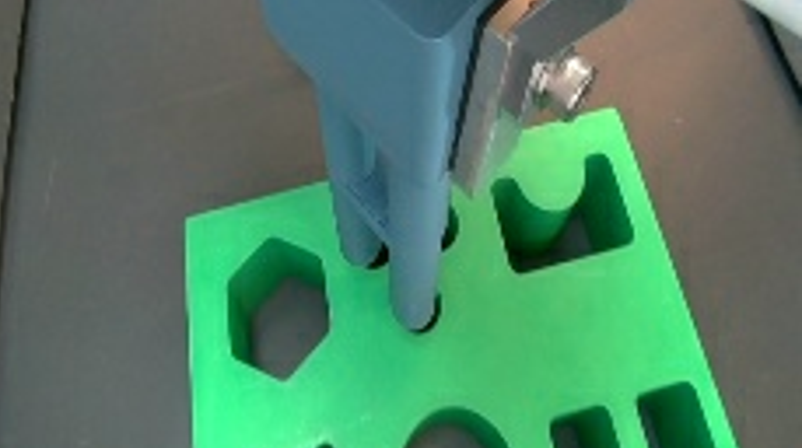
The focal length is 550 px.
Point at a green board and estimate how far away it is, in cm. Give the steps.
Location: (565, 341)
Opposite edges: (195, 382), (706, 361)
Size in pixels = sqrt((706 - 195)^2 + (382 - 361)^2) = 511 px
Actual size ≈ 23.0 cm
Depth = focal length * actual size / size in pixels = 550 * 23.0 / 511 = 24.8 cm
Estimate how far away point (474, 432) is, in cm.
26.9
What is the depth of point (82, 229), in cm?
33.9
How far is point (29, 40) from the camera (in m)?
0.392
